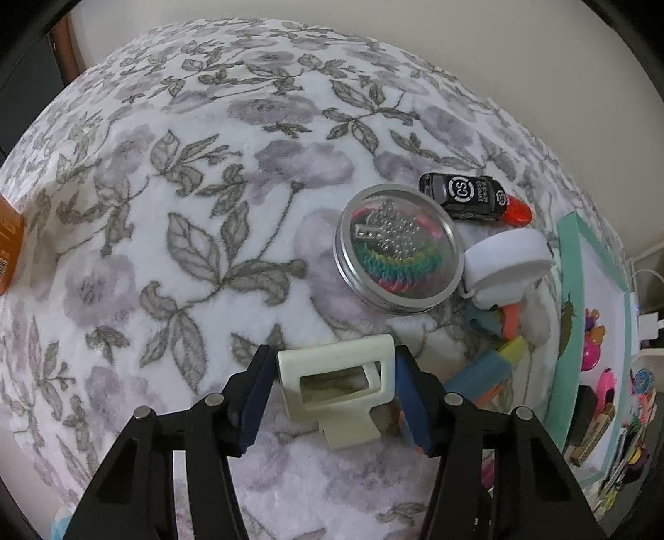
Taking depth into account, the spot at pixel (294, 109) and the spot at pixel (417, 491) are 29.6 cm apart.
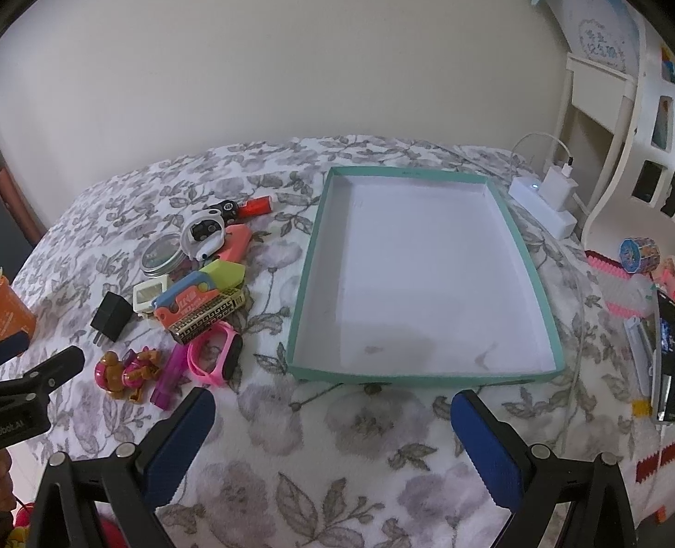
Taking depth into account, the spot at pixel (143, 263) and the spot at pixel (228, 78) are 45.3 cm apart.
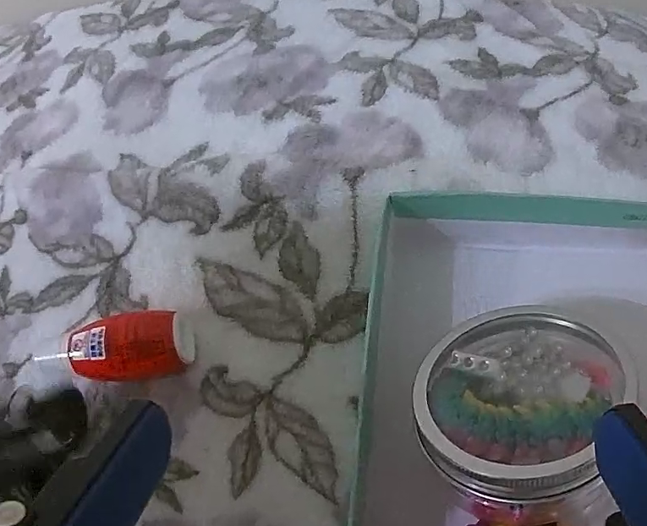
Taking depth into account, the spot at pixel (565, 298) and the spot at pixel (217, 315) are 14.4 cm apart.
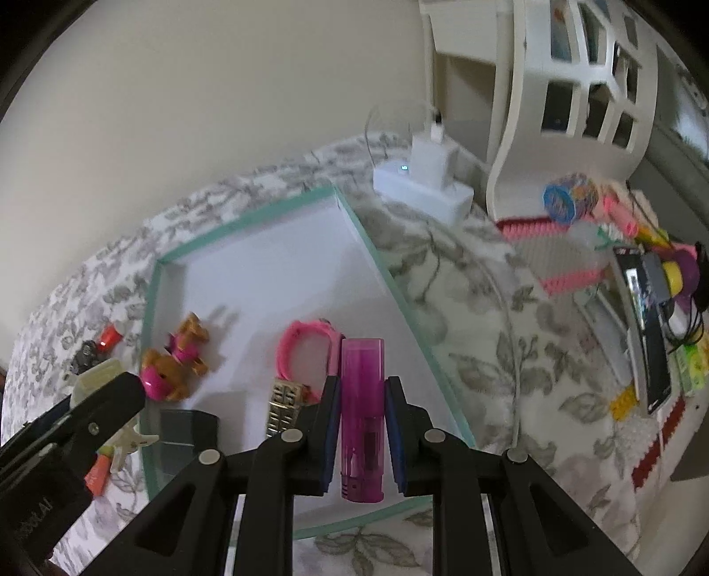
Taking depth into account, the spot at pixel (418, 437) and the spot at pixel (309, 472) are 3.7 cm apart.
